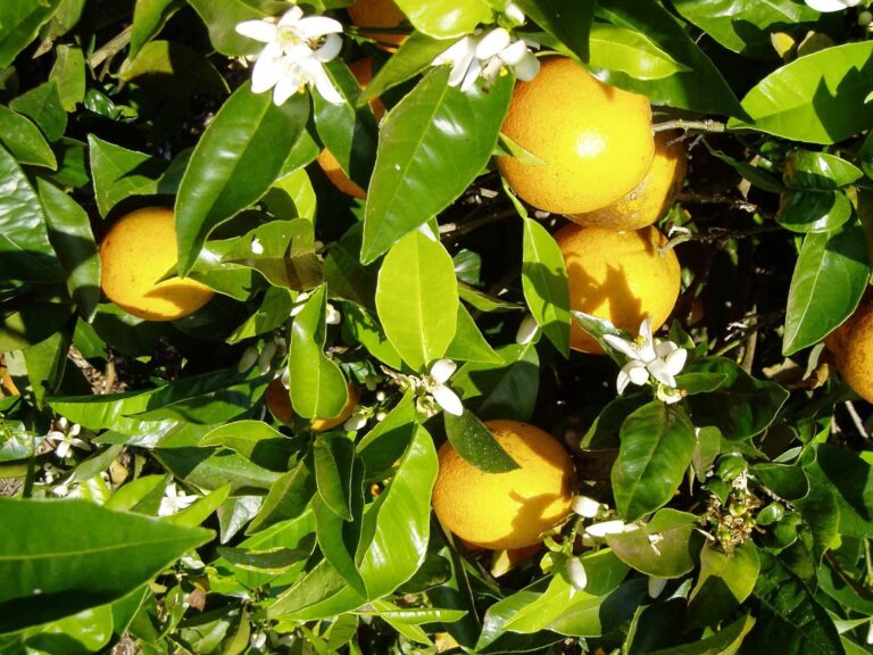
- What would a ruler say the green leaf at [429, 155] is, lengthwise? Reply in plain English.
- My estimate is 111mm.
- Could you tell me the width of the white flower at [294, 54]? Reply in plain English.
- Close to 44mm.
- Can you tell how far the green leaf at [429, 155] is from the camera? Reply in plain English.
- Estimated at 615mm.
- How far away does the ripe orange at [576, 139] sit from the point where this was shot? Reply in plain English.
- Looks like 665mm.
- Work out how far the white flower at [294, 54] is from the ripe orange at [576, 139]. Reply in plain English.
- About 154mm, straight-line.
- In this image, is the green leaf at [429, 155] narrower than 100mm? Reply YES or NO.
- YES
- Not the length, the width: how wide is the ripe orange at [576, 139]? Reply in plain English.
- 76mm
